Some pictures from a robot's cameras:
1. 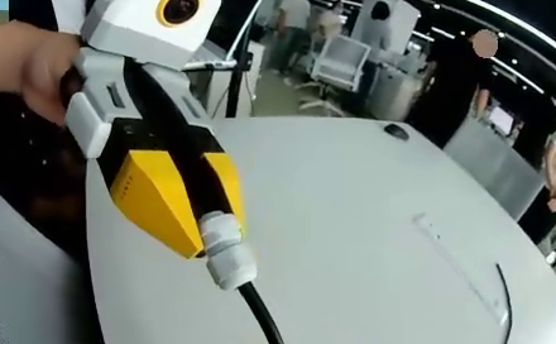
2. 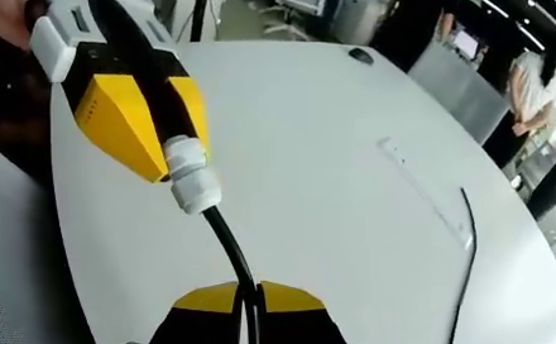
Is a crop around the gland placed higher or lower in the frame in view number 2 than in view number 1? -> higher
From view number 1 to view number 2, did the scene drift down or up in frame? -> up
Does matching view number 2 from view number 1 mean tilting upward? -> no
